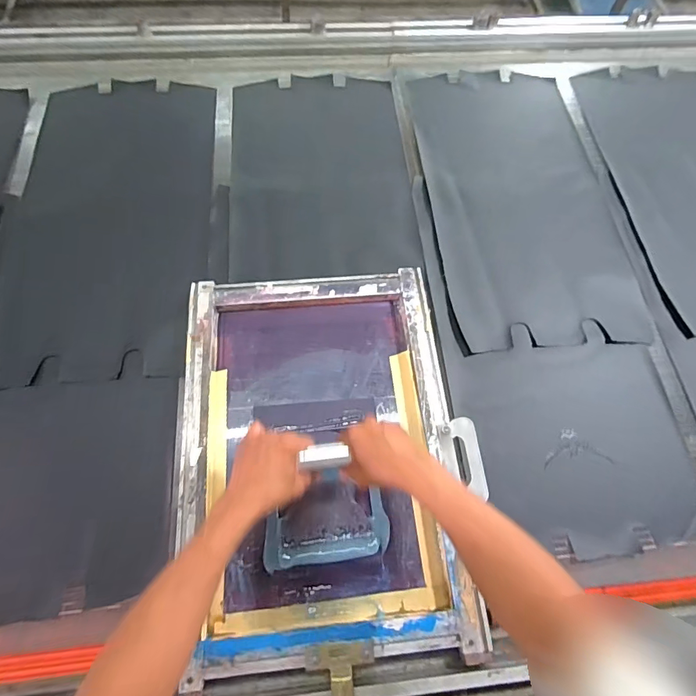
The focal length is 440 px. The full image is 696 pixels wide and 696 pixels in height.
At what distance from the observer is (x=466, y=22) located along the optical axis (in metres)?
1.088

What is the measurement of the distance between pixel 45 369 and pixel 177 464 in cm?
27.7

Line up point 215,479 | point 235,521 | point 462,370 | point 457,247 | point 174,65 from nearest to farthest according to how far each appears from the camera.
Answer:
point 235,521 < point 215,479 < point 462,370 < point 457,247 < point 174,65

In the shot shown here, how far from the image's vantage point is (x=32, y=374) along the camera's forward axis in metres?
0.692

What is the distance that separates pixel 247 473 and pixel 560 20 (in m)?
1.324

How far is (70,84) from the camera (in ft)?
3.152

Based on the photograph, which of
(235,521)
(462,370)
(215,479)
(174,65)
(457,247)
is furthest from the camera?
(174,65)

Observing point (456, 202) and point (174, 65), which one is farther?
point (174, 65)

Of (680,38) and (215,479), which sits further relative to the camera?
(680,38)

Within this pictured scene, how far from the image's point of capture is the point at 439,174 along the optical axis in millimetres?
905

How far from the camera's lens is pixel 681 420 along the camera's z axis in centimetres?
71.7

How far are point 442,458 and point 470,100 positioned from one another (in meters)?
0.821

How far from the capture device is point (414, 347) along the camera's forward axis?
0.719 metres

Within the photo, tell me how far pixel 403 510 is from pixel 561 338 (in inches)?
15.91

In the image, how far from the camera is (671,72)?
1065 millimetres

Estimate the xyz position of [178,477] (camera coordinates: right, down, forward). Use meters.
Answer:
(-0.245, 0.187, 0.634)

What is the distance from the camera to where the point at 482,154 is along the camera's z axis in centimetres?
92.6

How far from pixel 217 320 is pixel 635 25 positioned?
4.107 feet

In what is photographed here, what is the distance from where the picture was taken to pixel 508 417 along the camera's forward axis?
27.87 inches

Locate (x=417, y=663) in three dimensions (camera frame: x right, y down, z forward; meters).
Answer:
(0.088, 0.401, 0.566)

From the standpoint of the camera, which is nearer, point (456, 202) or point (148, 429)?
point (148, 429)

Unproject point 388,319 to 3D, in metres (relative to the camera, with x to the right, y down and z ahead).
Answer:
(0.069, -0.050, 0.757)

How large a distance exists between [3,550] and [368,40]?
122.7 centimetres
